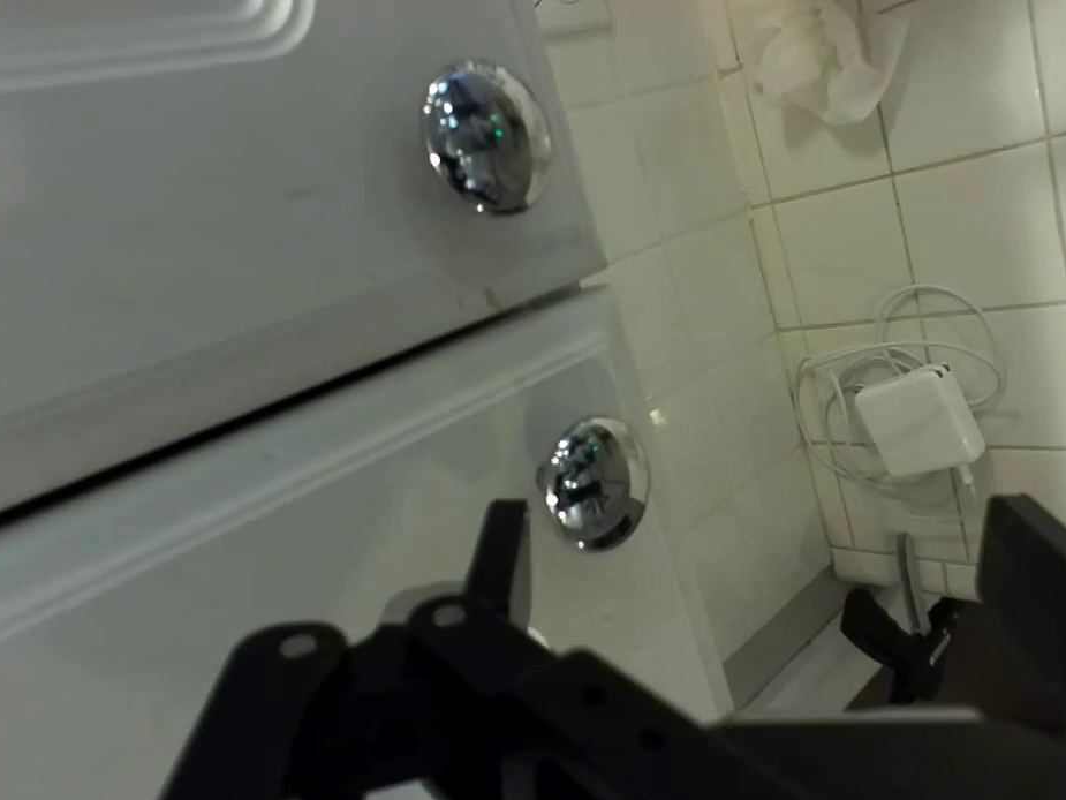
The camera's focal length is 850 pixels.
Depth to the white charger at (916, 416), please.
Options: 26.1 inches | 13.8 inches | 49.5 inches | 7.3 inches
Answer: 26.1 inches
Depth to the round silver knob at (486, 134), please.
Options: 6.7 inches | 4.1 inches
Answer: 6.7 inches
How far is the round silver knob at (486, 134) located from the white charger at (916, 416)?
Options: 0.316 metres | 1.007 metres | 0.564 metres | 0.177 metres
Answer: 0.564 metres
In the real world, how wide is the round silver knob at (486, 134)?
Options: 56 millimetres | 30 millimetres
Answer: 30 millimetres
